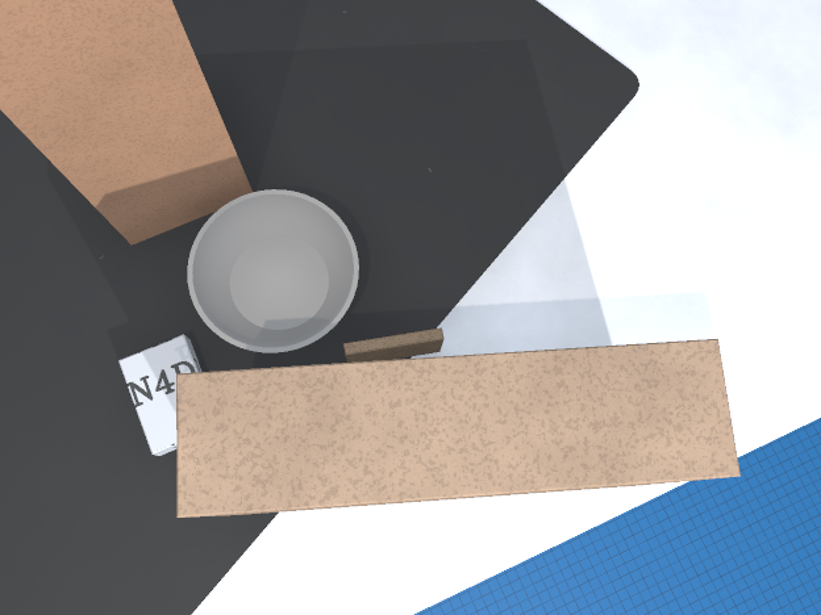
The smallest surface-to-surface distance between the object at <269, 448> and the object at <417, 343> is 0.9 inches.
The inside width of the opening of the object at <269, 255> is 3.7 inches.
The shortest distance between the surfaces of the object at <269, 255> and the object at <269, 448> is 1.1 inches.
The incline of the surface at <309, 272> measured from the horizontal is 0°.
